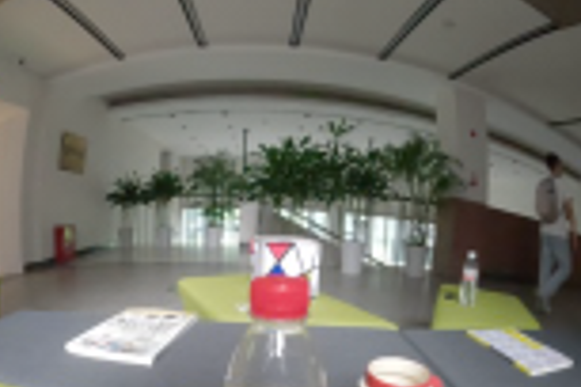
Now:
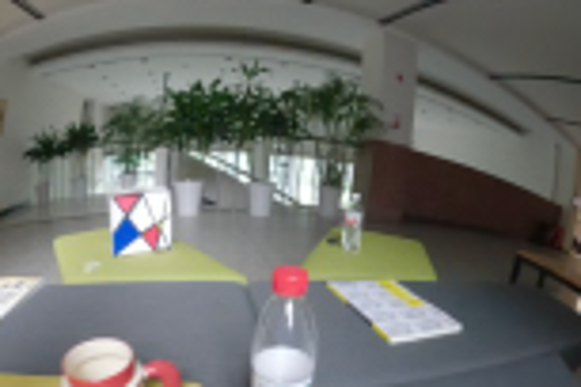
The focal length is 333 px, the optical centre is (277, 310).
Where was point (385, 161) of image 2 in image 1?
[465, 219]
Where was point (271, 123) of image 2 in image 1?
[359, 182]
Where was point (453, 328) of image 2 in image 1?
[568, 363]
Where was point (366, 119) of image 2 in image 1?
[447, 177]
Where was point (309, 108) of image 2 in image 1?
[393, 167]
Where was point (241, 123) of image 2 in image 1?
[332, 181]
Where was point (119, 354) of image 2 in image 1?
[403, 369]
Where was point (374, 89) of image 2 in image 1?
[450, 146]
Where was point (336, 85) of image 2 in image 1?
[417, 143]
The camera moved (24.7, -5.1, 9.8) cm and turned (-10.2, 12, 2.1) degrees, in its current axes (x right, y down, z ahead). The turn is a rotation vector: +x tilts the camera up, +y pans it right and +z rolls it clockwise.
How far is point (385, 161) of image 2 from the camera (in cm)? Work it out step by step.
In image 1: (465, 219)
Lens distortion: too large to triangulate
Depth ≈ 419.3 cm
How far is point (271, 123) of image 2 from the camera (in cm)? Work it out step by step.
In image 1: (359, 182)
Lens distortion: too large to triangulate
Depth ≈ 352.6 cm
